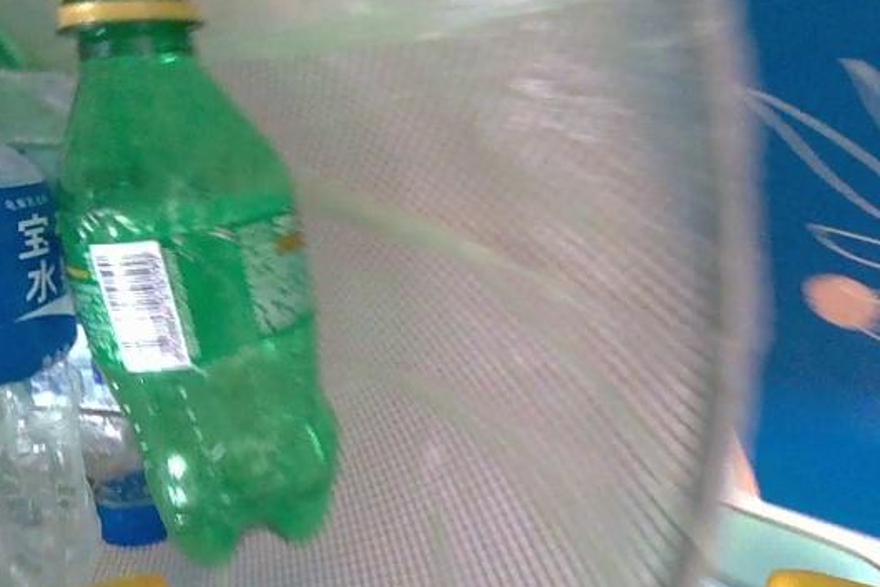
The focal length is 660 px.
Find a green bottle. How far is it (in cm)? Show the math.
Location: (178, 218)
Edge pixels: (71, 276), (300, 233)
Size in the image = √((300 − 71)² + (276 − 233)²) = 233 px
Actual size ≈ 5.5 cm
Depth = focal length × actual size ÷ size in the image = 660 × 5.5 ÷ 233 = 15.6 cm
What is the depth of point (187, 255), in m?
0.151
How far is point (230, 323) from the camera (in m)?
0.160
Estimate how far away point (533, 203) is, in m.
0.151
